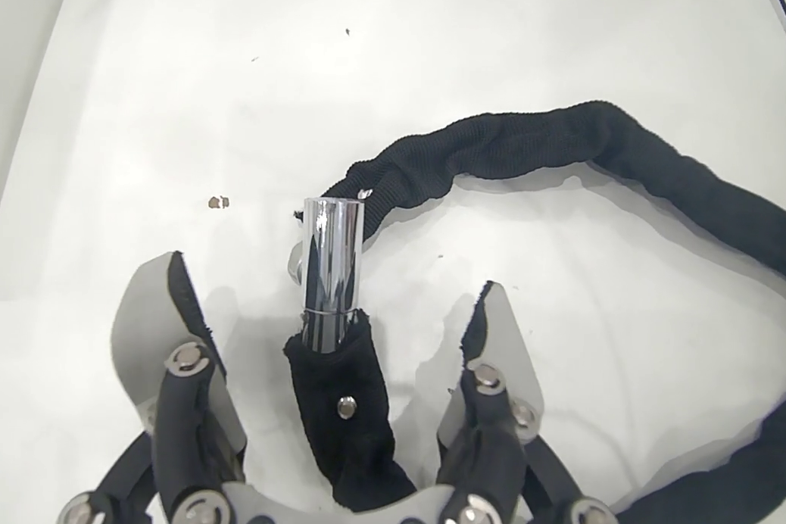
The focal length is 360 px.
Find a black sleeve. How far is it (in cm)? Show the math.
Position in the image: (350, 427)
Edges: (304, 427), (388, 404)
Size in the image = √((388 - 304)² + (427 - 404)²) = 87 px
Real size ≈ 2.8 cm
Distance = focal length · real size / size in the image = 360 · 2.8 / 87 = 11.6 cm
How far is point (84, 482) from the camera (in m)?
0.137
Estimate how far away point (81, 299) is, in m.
0.155
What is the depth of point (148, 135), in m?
0.171
